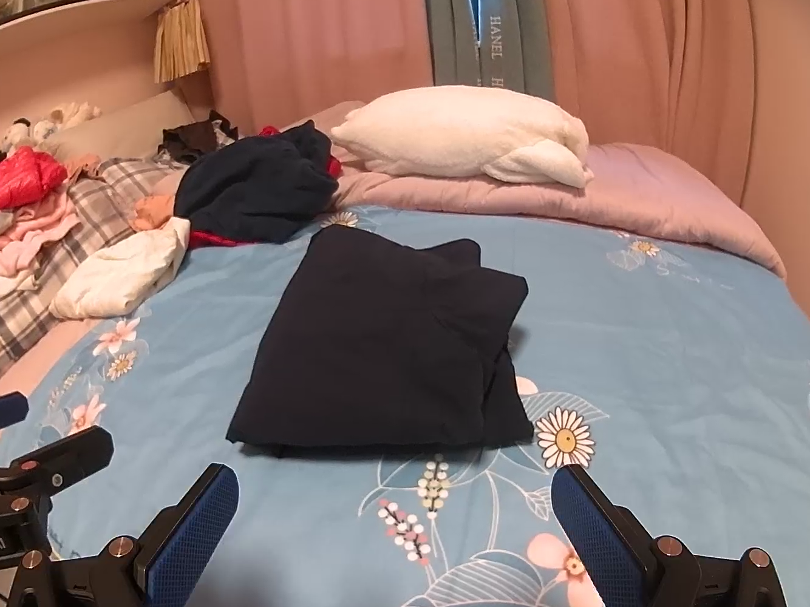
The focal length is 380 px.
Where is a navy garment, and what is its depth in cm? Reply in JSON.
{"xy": [381, 356], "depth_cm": 32.6}
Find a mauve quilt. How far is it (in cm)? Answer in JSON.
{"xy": [612, 198], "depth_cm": 55.9}
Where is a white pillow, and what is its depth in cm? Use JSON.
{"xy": [466, 131], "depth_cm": 56.8}
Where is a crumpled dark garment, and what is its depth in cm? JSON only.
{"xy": [260, 186], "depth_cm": 60.0}
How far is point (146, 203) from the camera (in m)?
0.737
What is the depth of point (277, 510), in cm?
26.0
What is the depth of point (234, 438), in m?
0.287
